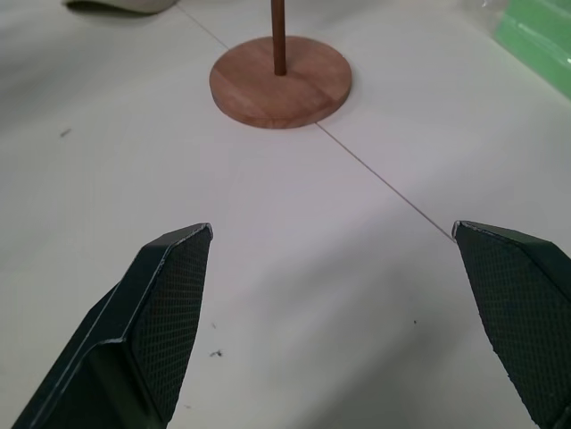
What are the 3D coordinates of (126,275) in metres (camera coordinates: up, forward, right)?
(-0.012, 0.069, -0.030)

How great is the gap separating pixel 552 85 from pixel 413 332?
0.313m

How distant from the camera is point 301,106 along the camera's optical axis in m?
0.313

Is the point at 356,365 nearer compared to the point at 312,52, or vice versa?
the point at 356,365

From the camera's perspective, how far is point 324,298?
8.37 inches

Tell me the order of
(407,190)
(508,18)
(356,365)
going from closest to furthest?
(356,365) < (407,190) < (508,18)

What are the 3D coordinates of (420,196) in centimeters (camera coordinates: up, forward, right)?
(1.3, 26.1, 10.4)

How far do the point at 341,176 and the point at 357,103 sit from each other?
0.303ft

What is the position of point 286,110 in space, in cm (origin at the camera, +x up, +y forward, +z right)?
(9.2, 31.1, 0.5)

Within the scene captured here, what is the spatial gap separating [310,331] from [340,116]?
0.651ft

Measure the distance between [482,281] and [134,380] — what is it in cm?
8.3

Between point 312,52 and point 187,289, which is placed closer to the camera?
point 187,289

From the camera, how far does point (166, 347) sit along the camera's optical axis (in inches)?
2.75

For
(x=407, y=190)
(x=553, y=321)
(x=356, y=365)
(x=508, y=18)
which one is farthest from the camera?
(x=508, y=18)

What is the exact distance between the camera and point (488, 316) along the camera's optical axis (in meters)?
0.087

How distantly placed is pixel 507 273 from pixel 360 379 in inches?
5.08

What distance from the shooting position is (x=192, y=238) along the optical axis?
8.7cm

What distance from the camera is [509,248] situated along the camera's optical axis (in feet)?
0.254

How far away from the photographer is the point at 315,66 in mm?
343

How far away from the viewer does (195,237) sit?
3.55 inches

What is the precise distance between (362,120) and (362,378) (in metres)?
0.217

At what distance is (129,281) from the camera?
67 mm

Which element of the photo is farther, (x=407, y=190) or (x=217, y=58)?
(x=217, y=58)
